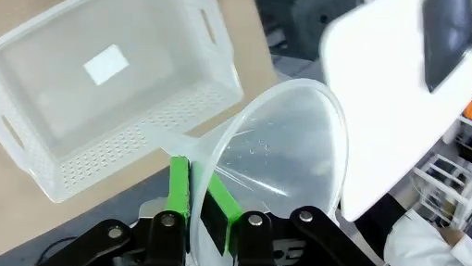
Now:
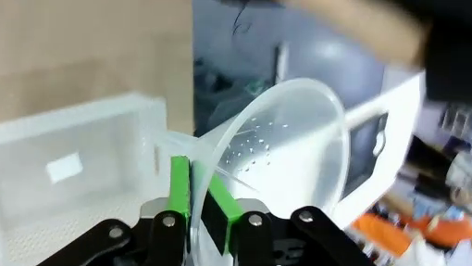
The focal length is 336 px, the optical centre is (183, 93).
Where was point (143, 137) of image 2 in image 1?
[191, 10]
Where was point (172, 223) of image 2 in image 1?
on the gripper
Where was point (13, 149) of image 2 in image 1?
[42, 56]
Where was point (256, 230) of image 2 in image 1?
on the gripper
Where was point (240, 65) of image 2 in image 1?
out of view
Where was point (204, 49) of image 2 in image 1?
out of view
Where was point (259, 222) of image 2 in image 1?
on the gripper
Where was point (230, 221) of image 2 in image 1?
on the gripper
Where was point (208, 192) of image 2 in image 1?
on the gripper
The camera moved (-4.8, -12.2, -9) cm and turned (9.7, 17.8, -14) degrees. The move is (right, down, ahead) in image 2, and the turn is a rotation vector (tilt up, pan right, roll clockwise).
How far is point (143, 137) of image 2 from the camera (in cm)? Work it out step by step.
Same point in image 1: (191, 10)
Lens distortion: small
With the camera's turn undone = (191, 10) rotated by (-9.7, -17.8, 14) degrees = (99, 58)
Shift in y = 58 − 137 = -79 px
Pixels from centre = 58 − 93 = -35 px
Depth = (focal length × move down − pixels from centre × move ahead) / shift = (336 × (-12.2) − (-35) × (-9)) / (-79) = (-4099.2 − 315) / (-79) = -4414.2 / (-79) = 55.9 cm
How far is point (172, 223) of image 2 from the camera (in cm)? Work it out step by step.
Same point in image 1: it moves with the camera, so can't triangulate
Estimated depth ≈ 10.8 cm
